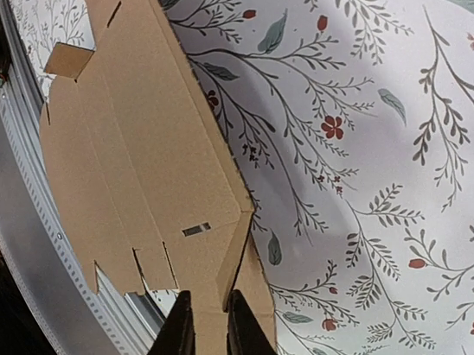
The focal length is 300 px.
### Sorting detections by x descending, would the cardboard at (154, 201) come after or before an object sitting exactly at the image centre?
after

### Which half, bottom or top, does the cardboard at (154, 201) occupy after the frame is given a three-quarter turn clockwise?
bottom

